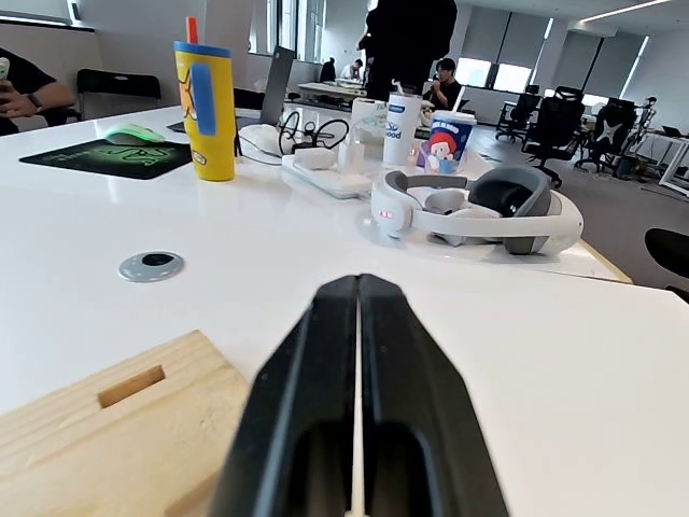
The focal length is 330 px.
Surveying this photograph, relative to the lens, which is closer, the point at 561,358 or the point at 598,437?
the point at 598,437

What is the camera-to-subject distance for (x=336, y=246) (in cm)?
43.4

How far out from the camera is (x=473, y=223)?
1.338ft

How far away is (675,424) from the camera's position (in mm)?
242

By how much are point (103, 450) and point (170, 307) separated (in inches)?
5.76

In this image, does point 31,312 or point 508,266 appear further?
point 508,266

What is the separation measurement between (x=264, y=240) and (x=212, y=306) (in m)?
0.14

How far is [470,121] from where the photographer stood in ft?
2.17

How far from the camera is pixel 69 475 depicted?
14.8 centimetres

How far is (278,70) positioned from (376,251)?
2.595 ft

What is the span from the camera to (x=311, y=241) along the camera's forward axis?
0.43 metres

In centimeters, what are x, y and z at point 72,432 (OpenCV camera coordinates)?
(-14.1, 8.1, 16.5)

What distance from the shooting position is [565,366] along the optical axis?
11.23 inches

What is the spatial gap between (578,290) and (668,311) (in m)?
0.10

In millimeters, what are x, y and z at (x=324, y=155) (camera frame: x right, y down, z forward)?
(-52, -231, 645)

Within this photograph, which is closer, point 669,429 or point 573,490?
point 573,490

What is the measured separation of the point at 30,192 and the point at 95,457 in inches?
19.31

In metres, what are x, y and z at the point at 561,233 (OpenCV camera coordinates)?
(0.273, -0.051, 0.426)

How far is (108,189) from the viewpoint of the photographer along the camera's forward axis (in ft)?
1.65

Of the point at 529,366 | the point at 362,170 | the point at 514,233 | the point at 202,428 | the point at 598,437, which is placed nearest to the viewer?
the point at 202,428

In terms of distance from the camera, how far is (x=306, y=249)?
1.360 feet

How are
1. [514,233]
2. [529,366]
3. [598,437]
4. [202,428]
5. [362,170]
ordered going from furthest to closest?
[362,170] → [514,233] → [529,366] → [598,437] → [202,428]

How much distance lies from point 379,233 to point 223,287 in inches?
9.76
